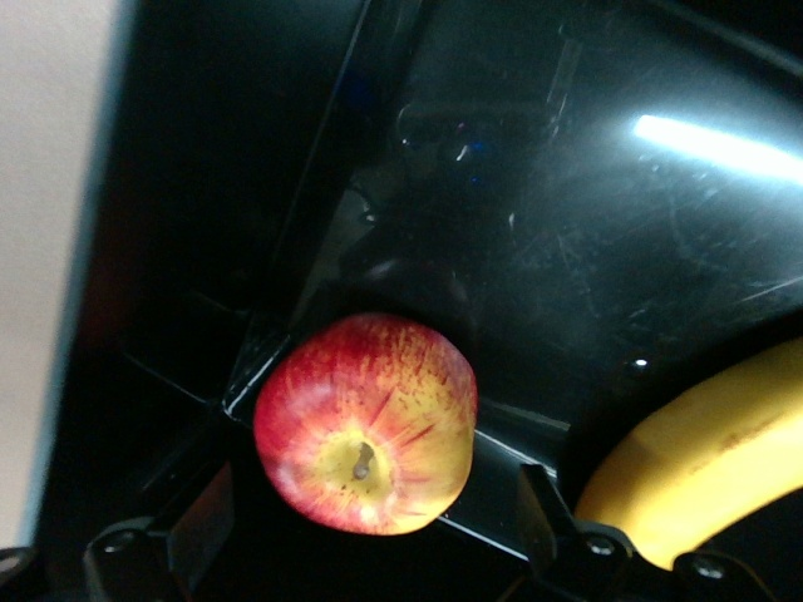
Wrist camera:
If a sideways scanning beam hits the apple after the banana, is it travelling toward the right or left?
Left.
Sweeping your eyes right to left across the picture, which one do you see second, the apple or the banana?
The apple.
